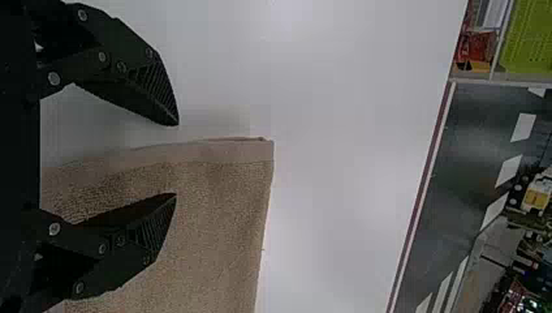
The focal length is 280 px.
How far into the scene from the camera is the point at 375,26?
0.31 m

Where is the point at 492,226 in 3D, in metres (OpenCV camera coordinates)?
(4.760, 1.560, 6.134)

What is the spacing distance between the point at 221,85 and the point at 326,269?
292 mm

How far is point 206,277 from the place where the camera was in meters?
0.24

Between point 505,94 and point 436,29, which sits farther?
point 505,94

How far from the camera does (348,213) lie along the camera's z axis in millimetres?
381

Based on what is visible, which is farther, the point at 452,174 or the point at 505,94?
the point at 505,94

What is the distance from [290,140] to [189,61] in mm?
120

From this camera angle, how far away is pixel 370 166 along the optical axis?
386 mm

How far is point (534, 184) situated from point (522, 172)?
37.8 centimetres

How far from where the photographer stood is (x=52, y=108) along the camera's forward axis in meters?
0.15

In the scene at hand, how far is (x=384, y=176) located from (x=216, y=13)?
1.091 ft

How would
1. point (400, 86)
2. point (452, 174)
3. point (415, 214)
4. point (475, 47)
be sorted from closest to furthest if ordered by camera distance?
1. point (400, 86)
2. point (475, 47)
3. point (415, 214)
4. point (452, 174)

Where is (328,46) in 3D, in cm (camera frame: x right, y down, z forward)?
(5.1, -10.6, 27.3)

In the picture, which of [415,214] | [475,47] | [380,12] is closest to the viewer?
[380,12]

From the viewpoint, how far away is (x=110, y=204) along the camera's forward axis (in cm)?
17.1

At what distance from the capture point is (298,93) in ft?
0.86

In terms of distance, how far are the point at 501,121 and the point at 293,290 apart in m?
5.44

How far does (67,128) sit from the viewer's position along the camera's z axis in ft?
0.52

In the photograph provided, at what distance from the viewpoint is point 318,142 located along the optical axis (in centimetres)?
30.1

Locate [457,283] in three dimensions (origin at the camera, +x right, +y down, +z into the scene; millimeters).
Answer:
(3439, 2433, 5292)

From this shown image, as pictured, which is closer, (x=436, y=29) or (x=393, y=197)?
(x=436, y=29)

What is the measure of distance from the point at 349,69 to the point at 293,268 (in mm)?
235
